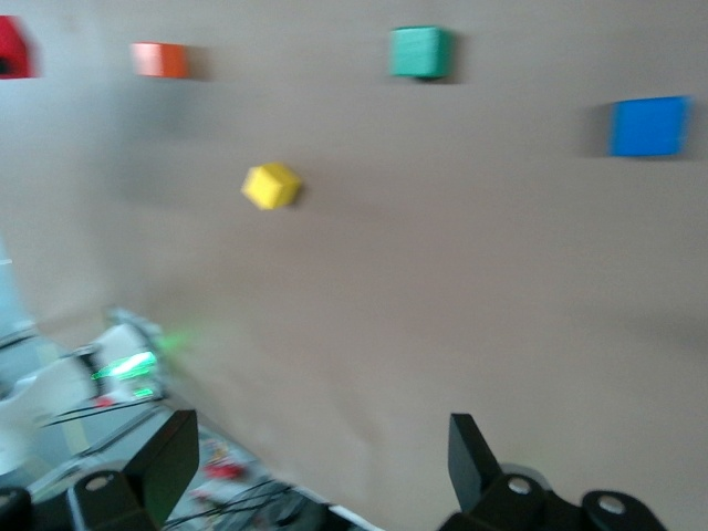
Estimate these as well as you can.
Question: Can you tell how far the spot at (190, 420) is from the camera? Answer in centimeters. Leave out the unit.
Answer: 14.5

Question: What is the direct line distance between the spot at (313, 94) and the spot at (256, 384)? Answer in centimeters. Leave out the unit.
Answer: 59.3

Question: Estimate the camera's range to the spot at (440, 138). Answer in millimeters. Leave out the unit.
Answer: 532

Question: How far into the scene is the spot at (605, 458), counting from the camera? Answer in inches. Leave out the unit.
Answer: 22.0

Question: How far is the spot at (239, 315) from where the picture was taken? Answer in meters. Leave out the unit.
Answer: 0.851

